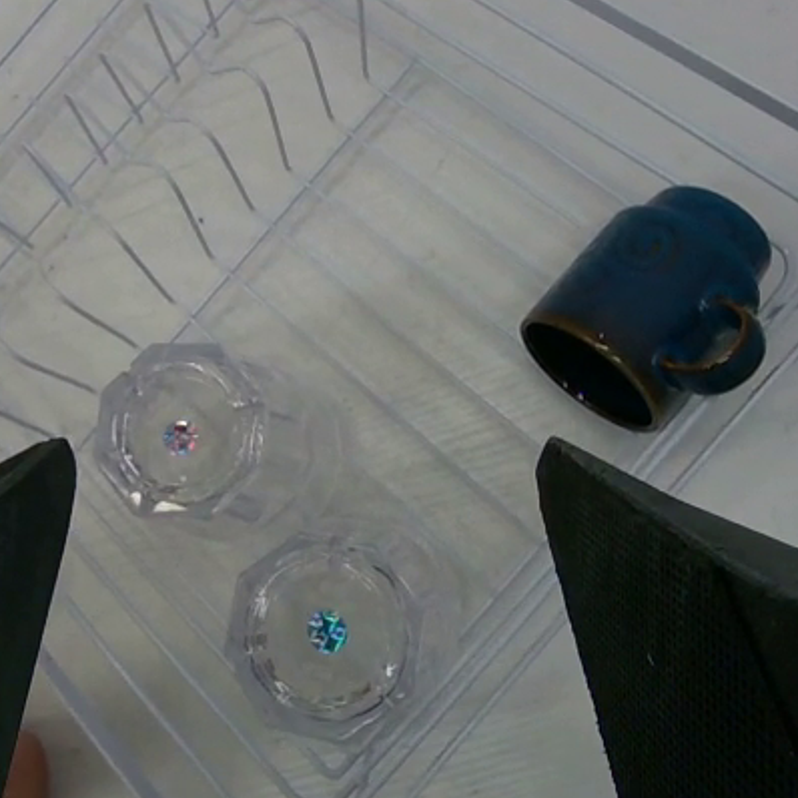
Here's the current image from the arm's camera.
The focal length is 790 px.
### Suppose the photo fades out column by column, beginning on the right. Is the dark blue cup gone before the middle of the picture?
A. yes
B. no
A

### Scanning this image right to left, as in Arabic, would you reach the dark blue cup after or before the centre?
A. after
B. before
B

